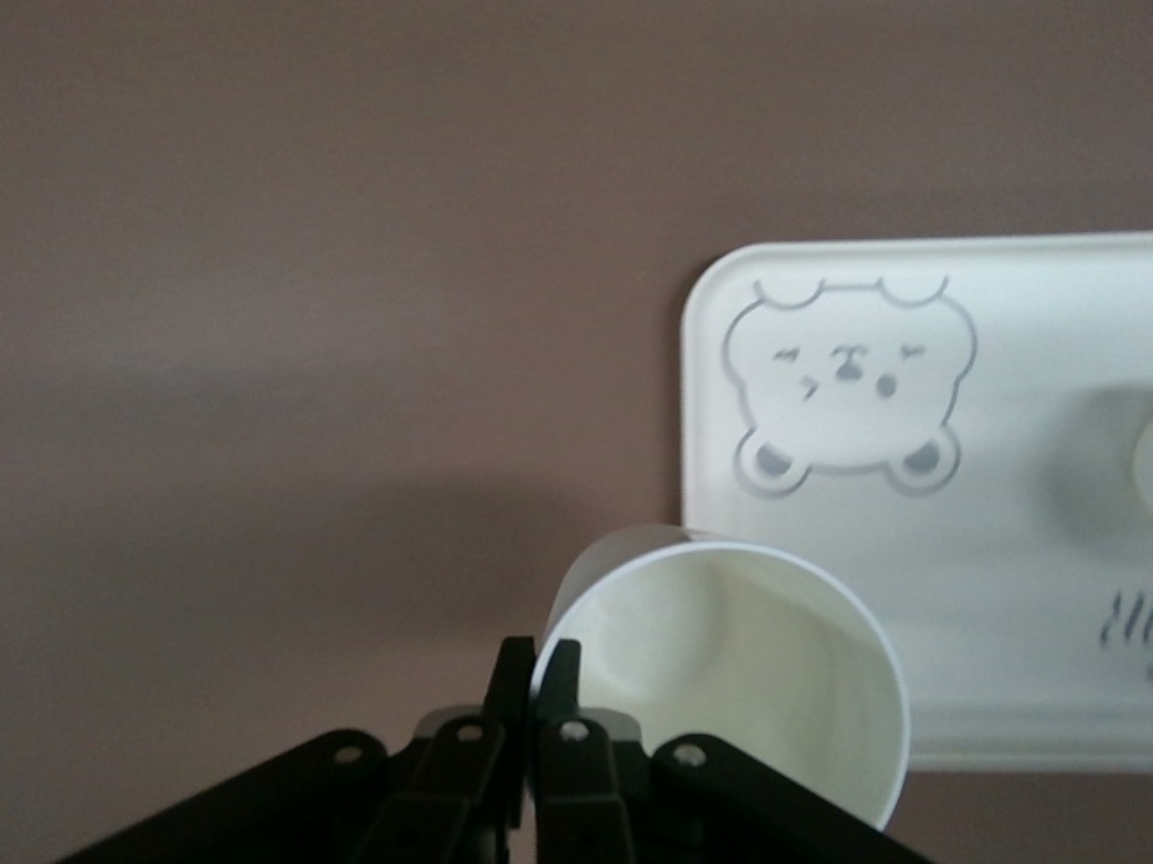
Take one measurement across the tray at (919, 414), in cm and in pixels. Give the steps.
Actual size ≈ 22.8 cm
Opposite edges: (917, 242), (917, 767)
Apparent size = 767 - 242 = 525 px
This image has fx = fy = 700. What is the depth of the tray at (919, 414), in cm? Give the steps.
Depth = focal length * actual size / apparent size = 700 * 22.8 / 525 = 30.4 cm
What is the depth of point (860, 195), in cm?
28.5
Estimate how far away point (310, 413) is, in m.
0.305
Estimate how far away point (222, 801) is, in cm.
9.9
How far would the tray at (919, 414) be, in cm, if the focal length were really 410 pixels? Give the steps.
Depth = focal length * actual size / apparent size = 410 * 22.8 / 525 = 17.8 cm
